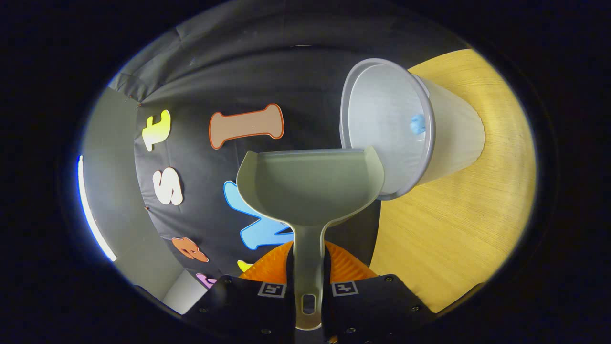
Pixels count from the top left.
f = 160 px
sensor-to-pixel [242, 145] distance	557 millimetres.
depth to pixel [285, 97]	564 millimetres.
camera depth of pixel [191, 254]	552 millimetres.
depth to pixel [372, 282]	61 millimetres.
